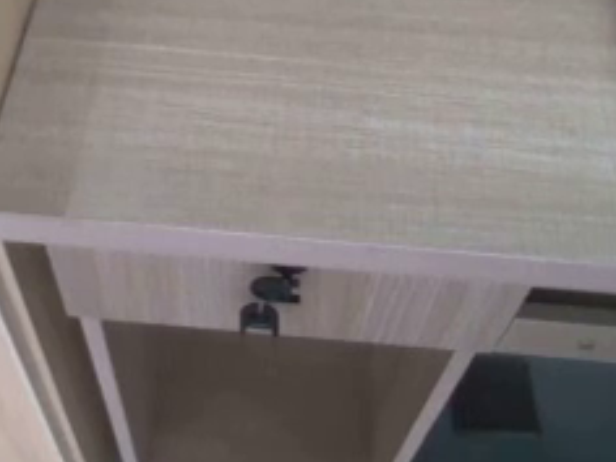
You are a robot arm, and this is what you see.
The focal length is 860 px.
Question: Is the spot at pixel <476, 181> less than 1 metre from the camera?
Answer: Yep.

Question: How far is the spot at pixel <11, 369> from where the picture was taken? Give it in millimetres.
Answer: 618 millimetres.

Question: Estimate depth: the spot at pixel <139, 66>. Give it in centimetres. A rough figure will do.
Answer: 50 centimetres.

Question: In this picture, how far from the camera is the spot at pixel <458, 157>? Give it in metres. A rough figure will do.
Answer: 0.49 metres.

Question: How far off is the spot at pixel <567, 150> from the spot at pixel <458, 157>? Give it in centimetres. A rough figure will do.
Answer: 6 centimetres.

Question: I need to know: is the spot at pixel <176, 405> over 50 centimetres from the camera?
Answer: Yep.

